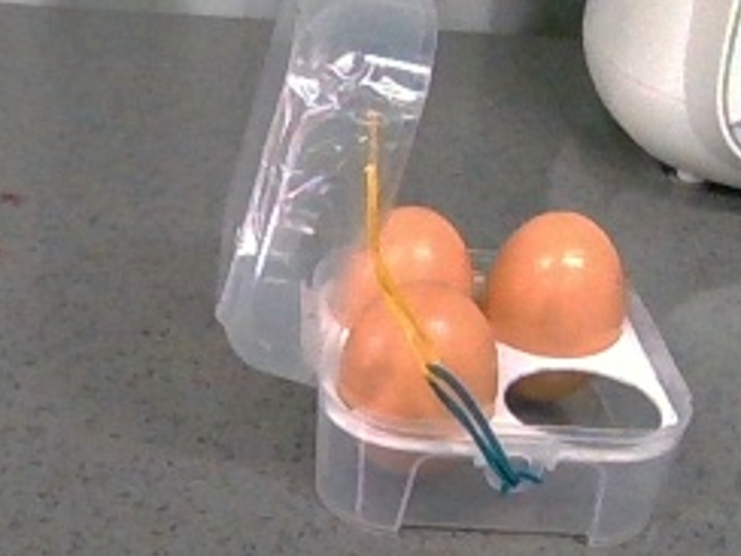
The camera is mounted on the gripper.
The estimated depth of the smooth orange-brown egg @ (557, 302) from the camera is 348 mm.
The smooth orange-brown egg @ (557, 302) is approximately 39 mm in width.
